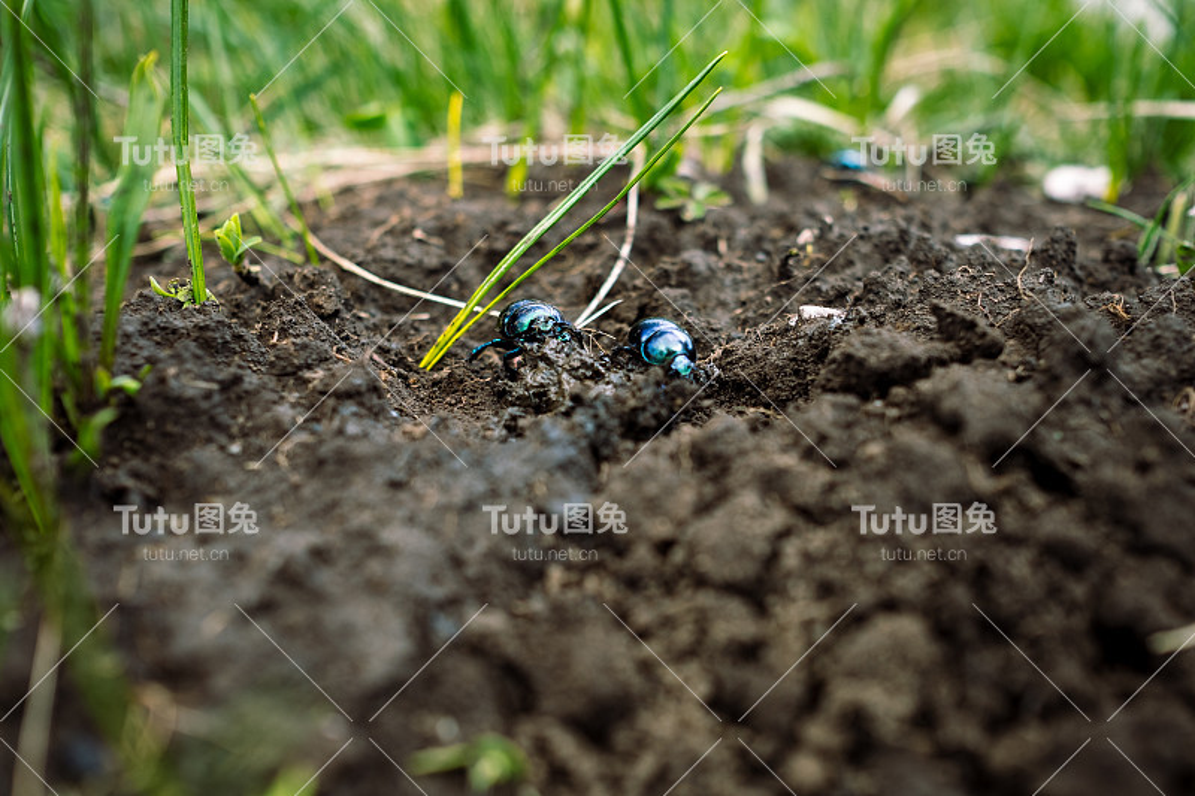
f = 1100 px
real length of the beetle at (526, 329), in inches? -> 0.8
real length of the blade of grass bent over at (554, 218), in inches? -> 3.3
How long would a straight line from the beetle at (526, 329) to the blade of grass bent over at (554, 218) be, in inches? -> 1.1
